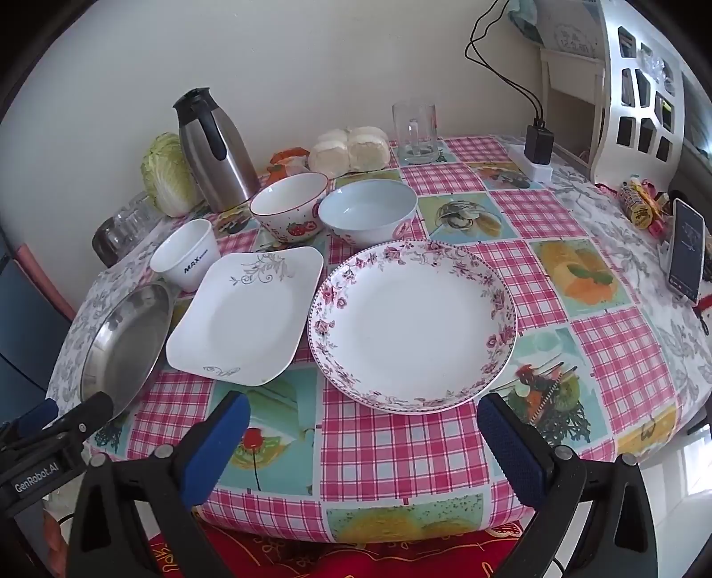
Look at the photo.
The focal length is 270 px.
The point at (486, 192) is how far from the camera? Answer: About 14.4 inches
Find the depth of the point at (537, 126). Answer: About 12.4 inches
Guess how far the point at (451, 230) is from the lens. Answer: About 12.7 inches
